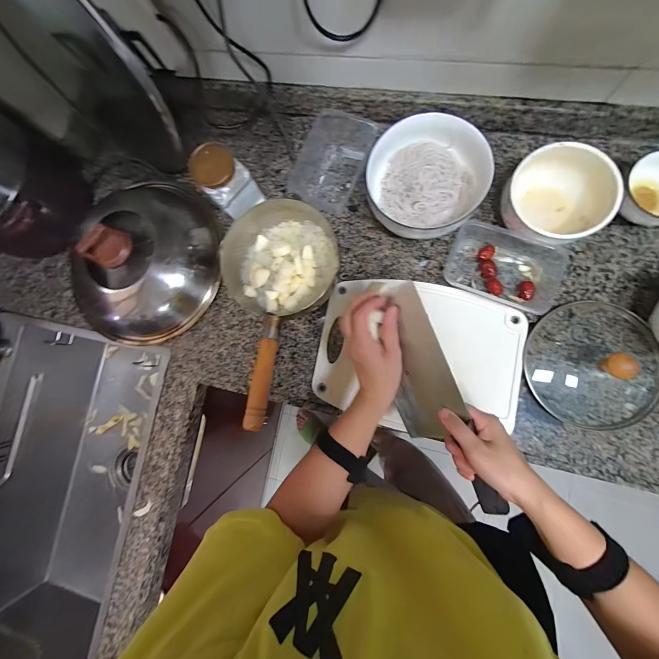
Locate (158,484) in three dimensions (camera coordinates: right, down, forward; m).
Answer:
(-0.332, 0.300, 0.548)

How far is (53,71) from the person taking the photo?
0.532m

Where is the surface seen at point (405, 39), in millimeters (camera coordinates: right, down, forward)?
(116, -440, 428)

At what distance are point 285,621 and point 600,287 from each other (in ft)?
2.067

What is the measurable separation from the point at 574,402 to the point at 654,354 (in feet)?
0.483

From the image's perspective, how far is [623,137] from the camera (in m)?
0.501

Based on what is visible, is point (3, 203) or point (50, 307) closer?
point (3, 203)

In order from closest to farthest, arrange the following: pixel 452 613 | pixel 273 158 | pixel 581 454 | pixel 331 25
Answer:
pixel 452 613 < pixel 331 25 < pixel 581 454 < pixel 273 158

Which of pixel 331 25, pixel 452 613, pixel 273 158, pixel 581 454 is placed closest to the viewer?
pixel 452 613

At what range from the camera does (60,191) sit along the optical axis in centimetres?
57.9

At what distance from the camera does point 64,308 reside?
0.626 metres

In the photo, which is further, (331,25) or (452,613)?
(331,25)

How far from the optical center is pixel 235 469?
1195 mm

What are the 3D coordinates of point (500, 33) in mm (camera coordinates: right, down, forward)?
(239, -415, 396)

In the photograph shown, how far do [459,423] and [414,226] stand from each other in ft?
1.056

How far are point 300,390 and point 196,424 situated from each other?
23.8cm

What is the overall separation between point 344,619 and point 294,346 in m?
0.381

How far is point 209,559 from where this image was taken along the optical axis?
266 mm

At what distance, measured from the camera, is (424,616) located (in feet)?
0.770

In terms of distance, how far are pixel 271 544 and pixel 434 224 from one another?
49.5 cm

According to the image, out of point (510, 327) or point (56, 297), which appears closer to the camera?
point (510, 327)

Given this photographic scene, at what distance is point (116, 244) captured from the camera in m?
0.499

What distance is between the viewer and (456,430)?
34.5cm
